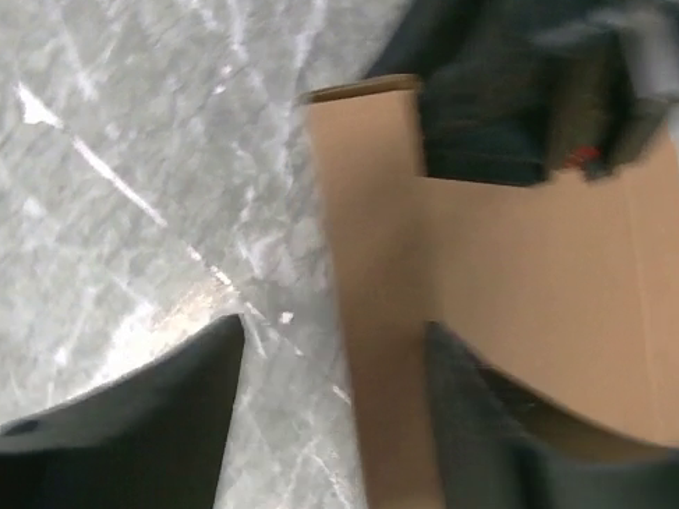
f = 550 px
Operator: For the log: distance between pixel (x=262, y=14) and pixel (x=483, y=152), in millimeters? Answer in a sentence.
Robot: The actual distance between pixel (x=262, y=14) and pixel (x=483, y=152) is close to 166 millimeters.
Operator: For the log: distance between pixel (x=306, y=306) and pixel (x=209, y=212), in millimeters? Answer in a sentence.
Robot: The actual distance between pixel (x=306, y=306) and pixel (x=209, y=212) is close to 68 millimeters.
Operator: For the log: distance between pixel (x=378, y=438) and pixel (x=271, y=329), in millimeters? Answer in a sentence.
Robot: The actual distance between pixel (x=378, y=438) and pixel (x=271, y=329) is close to 148 millimeters.
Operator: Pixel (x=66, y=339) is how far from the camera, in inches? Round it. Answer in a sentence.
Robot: Pixel (x=66, y=339) sits 11 inches from the camera.
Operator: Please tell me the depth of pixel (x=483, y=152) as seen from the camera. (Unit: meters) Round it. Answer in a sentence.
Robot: Pixel (x=483, y=152) is at a depth of 0.18 meters.
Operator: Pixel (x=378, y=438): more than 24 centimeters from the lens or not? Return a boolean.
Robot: False
